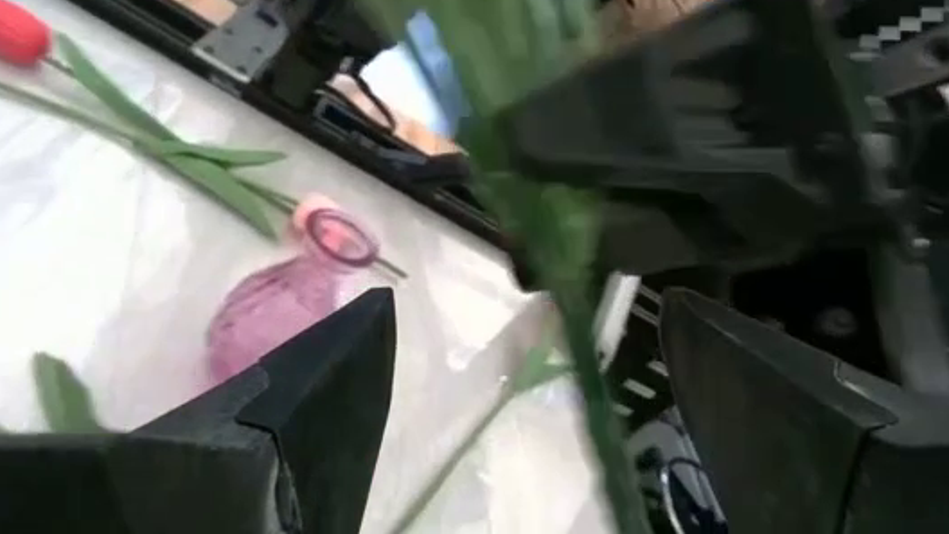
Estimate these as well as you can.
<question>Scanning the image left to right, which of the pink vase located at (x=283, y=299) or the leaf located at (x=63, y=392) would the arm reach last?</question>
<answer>The pink vase.</answer>
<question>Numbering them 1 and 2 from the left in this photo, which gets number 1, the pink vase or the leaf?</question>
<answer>The leaf.</answer>
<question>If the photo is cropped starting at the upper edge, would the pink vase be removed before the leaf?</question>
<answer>Yes.</answer>
